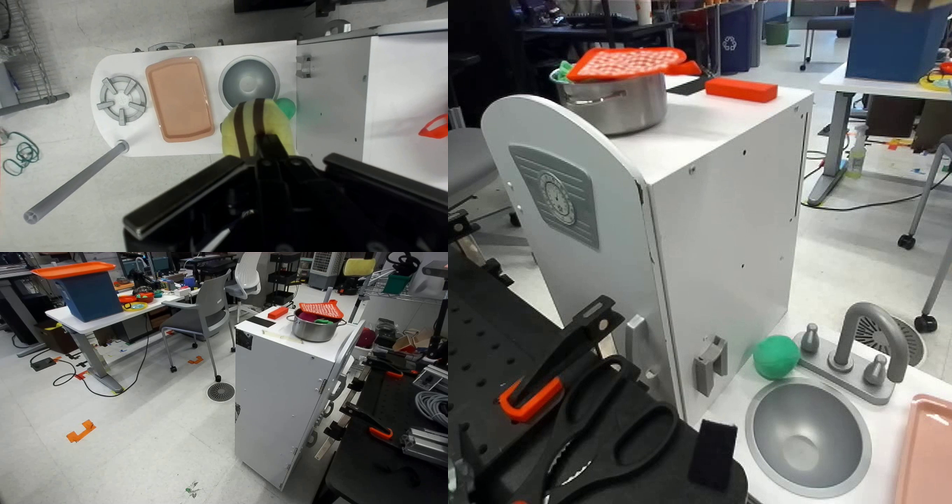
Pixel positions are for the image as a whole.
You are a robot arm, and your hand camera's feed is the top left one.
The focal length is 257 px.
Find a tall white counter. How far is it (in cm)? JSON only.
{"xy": [332, 101], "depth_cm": 41.9}
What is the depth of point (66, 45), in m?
1.187
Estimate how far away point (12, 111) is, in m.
1.062
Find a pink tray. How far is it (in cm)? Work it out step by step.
Location: (180, 101)
Edge pixels: (171, 58), (190, 141)
Size in pixels = √((190 - 171)² + (141 - 58)²) = 85 px
Physical size ≈ 23.1 cm
Depth = focal length × physical size / size in pixels = 257 × 23.1 / 85 = 69.8 cm
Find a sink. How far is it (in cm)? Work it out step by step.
Location: (246, 70)
Edge pixels: (218, 87), (277, 72)
Size in pixels = √((277 - 218)² + (87 - 72)²) = 61 px
Physical size ≈ 16.1 cm
Depth = focal length × physical size / size in pixels = 257 × 16.1 / 61 = 67.8 cm
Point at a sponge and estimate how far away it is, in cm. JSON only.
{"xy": [251, 122], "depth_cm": 17.6}
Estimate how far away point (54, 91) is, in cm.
125.6
